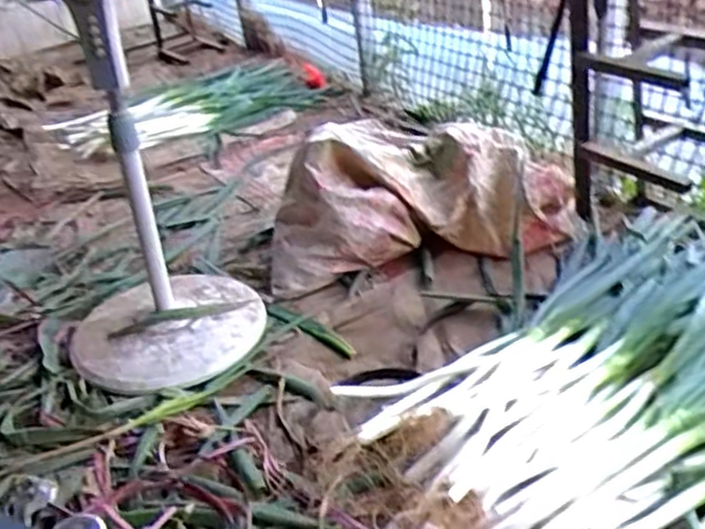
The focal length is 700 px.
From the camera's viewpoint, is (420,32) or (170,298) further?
(420,32)

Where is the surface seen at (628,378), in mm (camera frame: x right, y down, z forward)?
(422, 174, 1071)

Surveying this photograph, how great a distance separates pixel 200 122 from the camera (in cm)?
150.8

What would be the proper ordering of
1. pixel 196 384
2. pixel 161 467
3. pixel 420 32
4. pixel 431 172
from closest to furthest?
pixel 161 467 < pixel 196 384 < pixel 431 172 < pixel 420 32

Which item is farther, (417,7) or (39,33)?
(417,7)

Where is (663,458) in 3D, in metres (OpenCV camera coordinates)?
(0.425, 0.265, 0.957)

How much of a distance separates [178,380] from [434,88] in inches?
37.79

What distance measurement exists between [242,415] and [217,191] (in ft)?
1.799

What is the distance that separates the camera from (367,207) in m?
1.268

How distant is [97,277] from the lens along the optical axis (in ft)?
4.000

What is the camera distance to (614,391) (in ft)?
3.479

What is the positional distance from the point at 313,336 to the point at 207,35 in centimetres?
76.8

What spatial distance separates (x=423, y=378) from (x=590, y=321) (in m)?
0.306

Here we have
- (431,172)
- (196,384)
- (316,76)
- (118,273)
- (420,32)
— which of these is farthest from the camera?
(316,76)

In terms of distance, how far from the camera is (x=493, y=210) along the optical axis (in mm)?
1406

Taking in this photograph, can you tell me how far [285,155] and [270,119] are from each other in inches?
4.61

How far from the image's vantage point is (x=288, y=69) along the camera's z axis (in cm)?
165.7

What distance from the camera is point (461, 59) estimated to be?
5.205ft

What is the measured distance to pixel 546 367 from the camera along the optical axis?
1119 millimetres

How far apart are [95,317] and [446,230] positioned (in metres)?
0.669

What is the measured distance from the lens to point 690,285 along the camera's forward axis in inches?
45.78

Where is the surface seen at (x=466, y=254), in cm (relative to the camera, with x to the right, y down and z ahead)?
(23.0, -2.0, 141.5)
